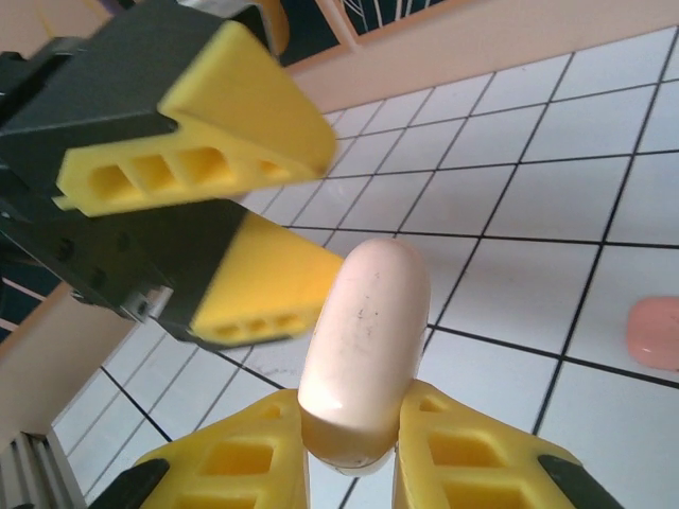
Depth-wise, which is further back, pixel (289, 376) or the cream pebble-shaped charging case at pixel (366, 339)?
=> pixel (289, 376)
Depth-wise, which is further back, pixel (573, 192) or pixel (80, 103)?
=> pixel (573, 192)
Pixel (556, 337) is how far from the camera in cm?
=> 28.5 cm
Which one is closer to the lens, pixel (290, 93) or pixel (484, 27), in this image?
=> pixel (290, 93)
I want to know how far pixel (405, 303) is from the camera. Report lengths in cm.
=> 8.6 cm
